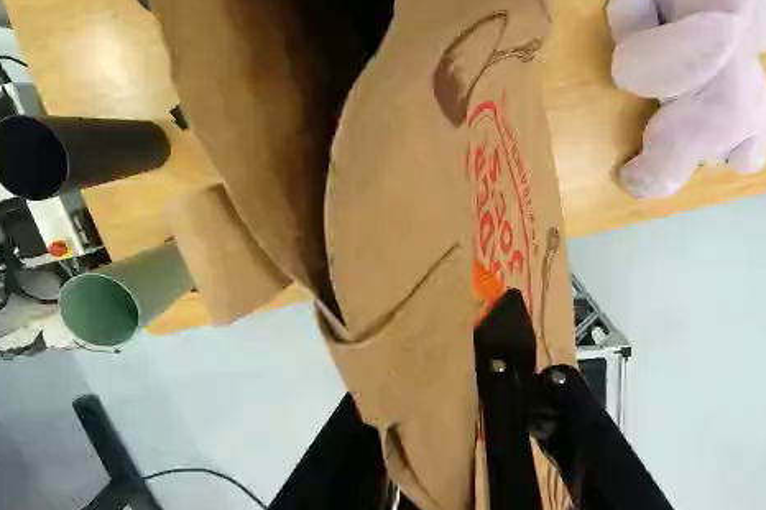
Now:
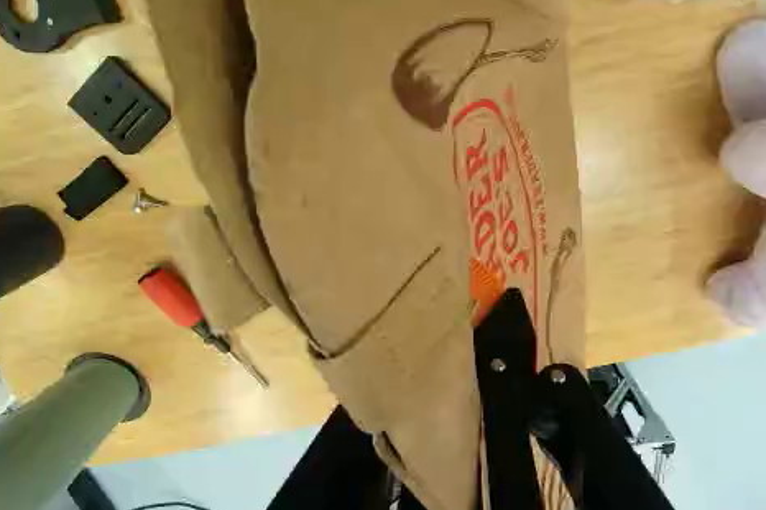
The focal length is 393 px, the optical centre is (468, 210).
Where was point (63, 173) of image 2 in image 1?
[172, 99]
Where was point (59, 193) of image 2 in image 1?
[171, 111]
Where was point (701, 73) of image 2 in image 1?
[598, 23]
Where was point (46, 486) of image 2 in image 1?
[160, 294]
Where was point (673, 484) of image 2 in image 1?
[662, 447]
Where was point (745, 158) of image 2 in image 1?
[621, 68]
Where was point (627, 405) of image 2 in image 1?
[595, 327]
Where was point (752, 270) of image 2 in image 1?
[642, 155]
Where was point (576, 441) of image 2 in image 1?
on the gripper
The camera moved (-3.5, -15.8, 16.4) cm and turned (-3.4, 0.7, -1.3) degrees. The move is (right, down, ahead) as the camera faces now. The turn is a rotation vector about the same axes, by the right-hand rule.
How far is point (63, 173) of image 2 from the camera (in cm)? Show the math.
In image 1: (172, 99)
Lens distortion: too large to triangulate
Estimated depth ≈ 35.3 cm
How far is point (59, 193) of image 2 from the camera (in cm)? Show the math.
In image 1: (171, 111)
Lens distortion: too large to triangulate
Estimated depth ≈ 35.3 cm
